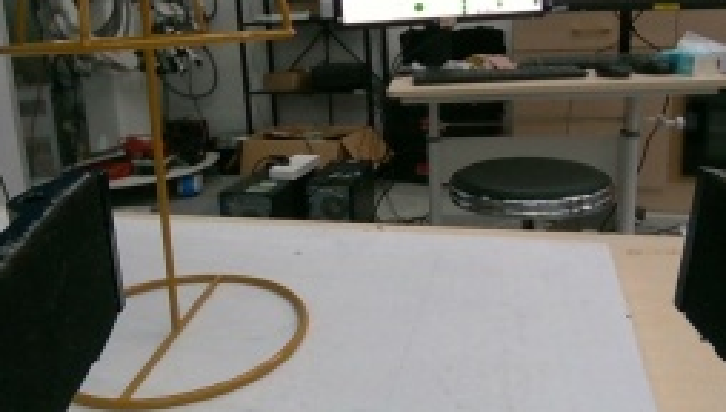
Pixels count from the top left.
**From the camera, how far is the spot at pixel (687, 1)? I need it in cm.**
165.8 centimetres

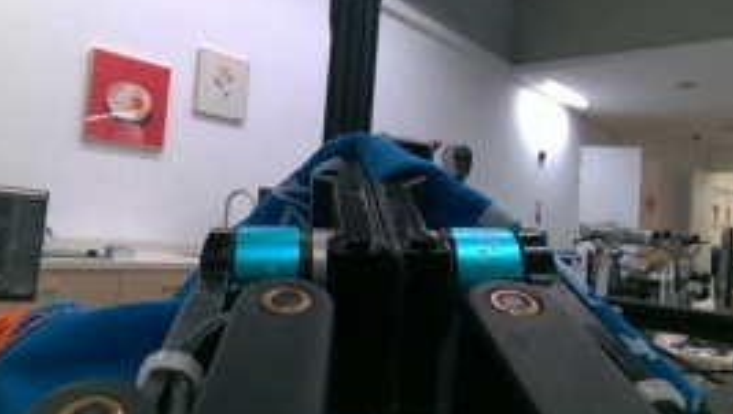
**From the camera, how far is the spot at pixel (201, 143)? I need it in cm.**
352.4 centimetres

